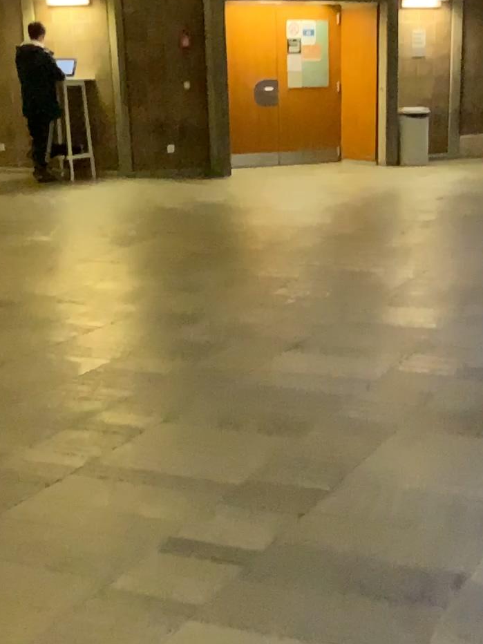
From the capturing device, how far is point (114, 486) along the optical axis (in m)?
3.66

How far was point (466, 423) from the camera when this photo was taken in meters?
4.18

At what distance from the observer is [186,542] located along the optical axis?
321 cm

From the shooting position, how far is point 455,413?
14.1ft

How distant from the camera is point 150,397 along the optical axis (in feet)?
15.0

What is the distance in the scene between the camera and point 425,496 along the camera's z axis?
11.5 feet
